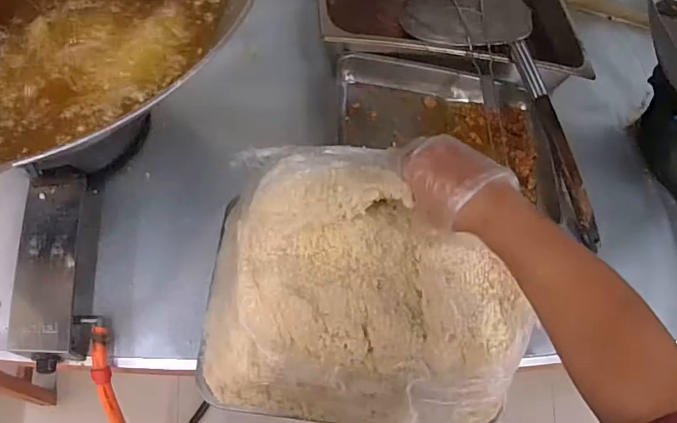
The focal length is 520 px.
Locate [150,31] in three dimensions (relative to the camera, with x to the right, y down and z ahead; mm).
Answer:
(-202, -206, 523)

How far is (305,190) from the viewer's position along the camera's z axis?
535 millimetres

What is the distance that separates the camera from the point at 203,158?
2.440 feet

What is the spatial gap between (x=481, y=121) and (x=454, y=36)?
6.56 inches

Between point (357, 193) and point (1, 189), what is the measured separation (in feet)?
1.80

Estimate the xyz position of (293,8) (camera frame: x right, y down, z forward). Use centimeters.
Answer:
(-7.7, -39.8, 94.8)

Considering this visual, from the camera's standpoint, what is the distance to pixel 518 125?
0.86 metres

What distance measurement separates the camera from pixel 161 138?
28.80 inches

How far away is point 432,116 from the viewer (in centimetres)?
84.6

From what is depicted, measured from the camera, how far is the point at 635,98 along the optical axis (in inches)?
40.15

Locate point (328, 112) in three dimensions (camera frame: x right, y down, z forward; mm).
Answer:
(-15, -164, 842)

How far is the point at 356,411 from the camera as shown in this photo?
524 millimetres

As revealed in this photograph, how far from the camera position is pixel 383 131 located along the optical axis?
2.746 feet

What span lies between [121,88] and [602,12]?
3.448ft

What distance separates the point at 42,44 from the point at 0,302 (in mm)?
348

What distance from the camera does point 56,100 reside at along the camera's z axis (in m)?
0.47

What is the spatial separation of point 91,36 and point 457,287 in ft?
1.59
